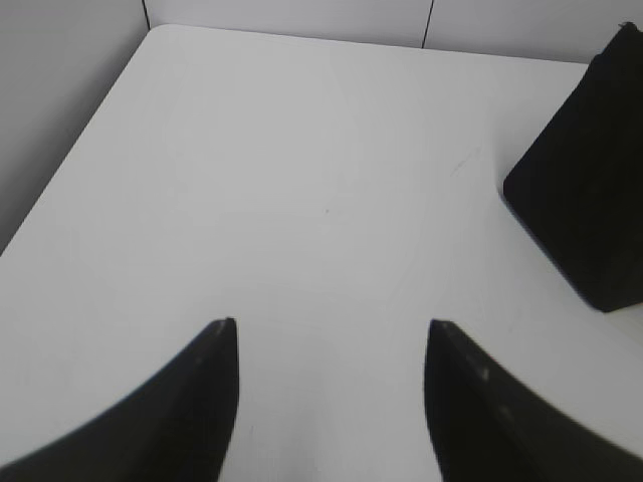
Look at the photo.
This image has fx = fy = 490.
Straight-line distance, gripper fingertips to the bag @ column 588, row 191, in millimeters?
Answer:
Around 350 mm.
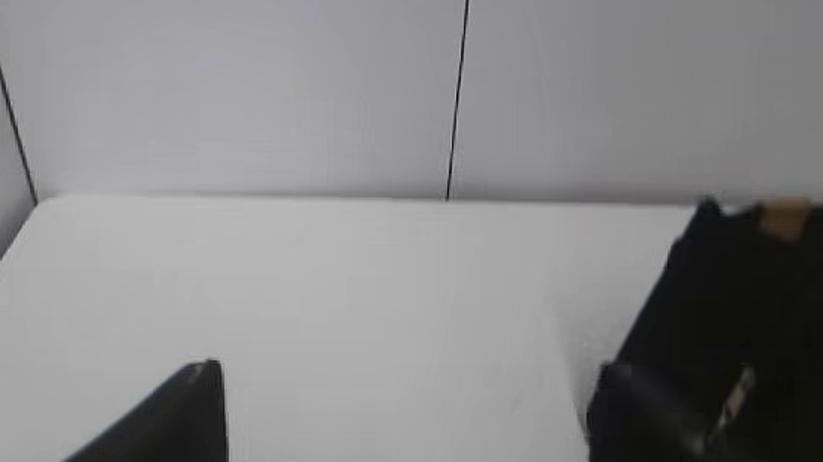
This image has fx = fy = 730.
Straight-line distance, gripper fingertips to the small pale glint @ column 733, row 395, in millimeters?
Answer:
Around 307 mm.
